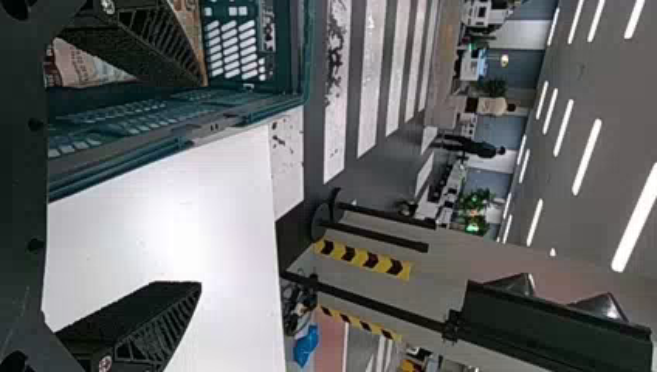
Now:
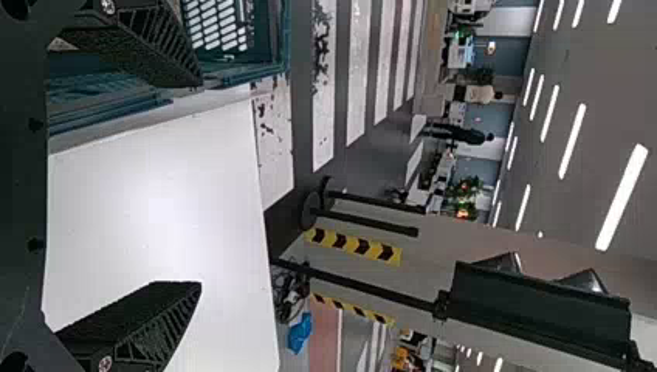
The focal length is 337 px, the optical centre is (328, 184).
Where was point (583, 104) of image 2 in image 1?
[599, 119]
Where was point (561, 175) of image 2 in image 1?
[575, 191]
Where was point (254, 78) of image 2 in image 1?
[275, 113]
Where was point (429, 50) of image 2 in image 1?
[442, 62]
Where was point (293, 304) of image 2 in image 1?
[300, 316]
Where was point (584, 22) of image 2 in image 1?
[600, 36]
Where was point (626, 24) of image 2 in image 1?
[644, 40]
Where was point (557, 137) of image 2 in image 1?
[570, 151]
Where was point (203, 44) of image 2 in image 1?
[223, 72]
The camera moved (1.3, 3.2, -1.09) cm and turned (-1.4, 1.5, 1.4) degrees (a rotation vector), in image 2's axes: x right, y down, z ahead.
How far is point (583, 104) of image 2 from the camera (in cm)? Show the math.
In image 1: (599, 119)
Lens distortion: small
Without the rotation = (599, 119) rotated by (1.4, -1.5, -1.4) degrees = (584, 105)
Disparity in x = 584 - 583 = 1 px, too small to triangulate
Estimated depth ≈ 519.7 cm
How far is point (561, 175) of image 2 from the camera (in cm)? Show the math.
In image 1: (575, 191)
Lens distortion: small
Without the rotation = (575, 191) rotated by (1.4, -1.5, -1.4) degrees = (562, 177)
Disparity in y = 177 - 175 = 2 px, too small to triangulate
Estimated depth ≈ 556.6 cm
